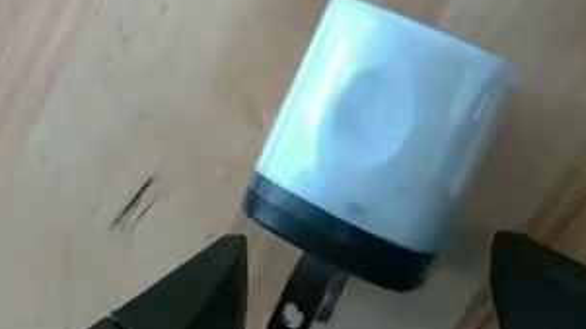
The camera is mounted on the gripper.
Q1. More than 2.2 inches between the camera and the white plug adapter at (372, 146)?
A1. yes

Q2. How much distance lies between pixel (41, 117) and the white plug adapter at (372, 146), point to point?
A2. The Euclidean distance from pixel (41, 117) to the white plug adapter at (372, 146) measures 2.9 inches.

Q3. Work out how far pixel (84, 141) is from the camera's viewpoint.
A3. The estimated depth of pixel (84, 141) from the camera is 4.9 inches.

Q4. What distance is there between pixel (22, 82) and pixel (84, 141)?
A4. In the real scene, pixel (22, 82) and pixel (84, 141) are separated by 0.7 inches, point to point.

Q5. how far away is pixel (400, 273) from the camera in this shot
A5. Pixel (400, 273) is at a depth of 3.5 inches.

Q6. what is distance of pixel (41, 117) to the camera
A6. In camera coordinates, pixel (41, 117) has a depth of 4.9 inches.

